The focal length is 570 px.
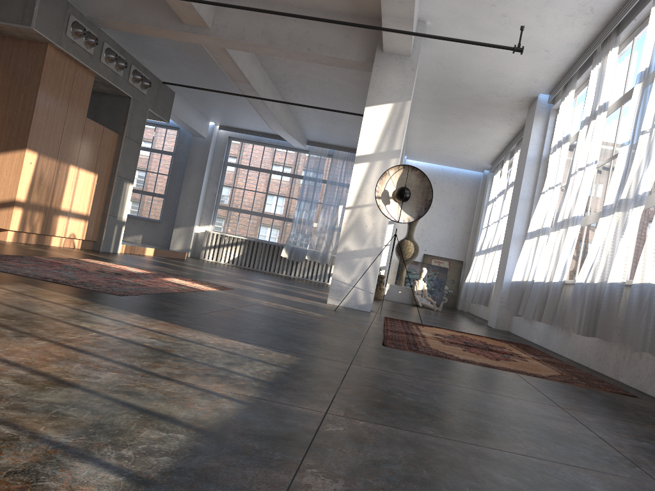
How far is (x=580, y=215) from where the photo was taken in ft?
21.2

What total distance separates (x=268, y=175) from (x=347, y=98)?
569 cm

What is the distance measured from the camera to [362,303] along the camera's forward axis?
7.53 metres

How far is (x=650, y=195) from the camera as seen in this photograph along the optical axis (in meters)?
5.14

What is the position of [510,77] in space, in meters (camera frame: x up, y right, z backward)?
(2.85, 2.50, -8.92)

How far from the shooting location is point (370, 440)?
168 cm

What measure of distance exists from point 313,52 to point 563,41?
334cm

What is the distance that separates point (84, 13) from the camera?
814cm

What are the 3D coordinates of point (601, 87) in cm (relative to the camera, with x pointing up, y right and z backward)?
(205, 301, -682)

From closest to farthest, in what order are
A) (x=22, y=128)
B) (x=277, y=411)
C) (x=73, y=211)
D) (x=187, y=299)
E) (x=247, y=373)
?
(x=277, y=411), (x=247, y=373), (x=187, y=299), (x=22, y=128), (x=73, y=211)

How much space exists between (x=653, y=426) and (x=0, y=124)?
823 cm

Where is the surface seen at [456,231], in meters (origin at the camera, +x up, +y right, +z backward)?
(0.75, 3.02, -16.32)

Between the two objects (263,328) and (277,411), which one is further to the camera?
(263,328)

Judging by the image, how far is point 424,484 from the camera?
1.39 metres

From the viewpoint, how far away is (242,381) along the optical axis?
2111 mm

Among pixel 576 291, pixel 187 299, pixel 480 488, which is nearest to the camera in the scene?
pixel 480 488

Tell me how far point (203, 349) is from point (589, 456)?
166 centimetres

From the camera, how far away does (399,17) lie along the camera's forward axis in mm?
6543

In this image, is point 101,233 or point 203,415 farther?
point 101,233

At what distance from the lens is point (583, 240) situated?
6799 millimetres

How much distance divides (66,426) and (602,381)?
4.10 m

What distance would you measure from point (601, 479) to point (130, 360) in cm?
166

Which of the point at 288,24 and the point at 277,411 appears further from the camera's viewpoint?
the point at 288,24
